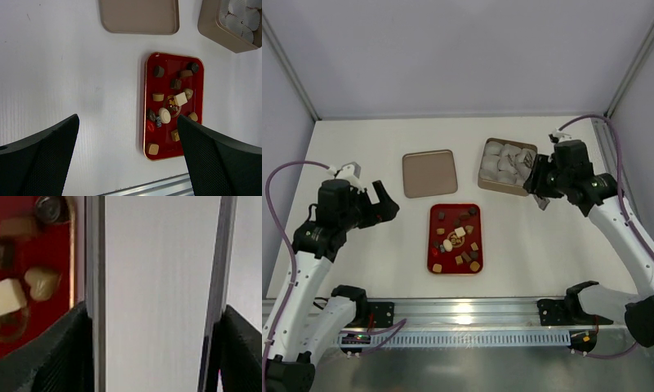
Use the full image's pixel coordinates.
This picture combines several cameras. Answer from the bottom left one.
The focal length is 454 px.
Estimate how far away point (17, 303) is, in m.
0.374
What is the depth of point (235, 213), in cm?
32.5
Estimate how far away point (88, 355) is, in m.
0.124
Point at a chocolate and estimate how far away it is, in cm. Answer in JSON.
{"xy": [5, 294], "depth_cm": 37.6}
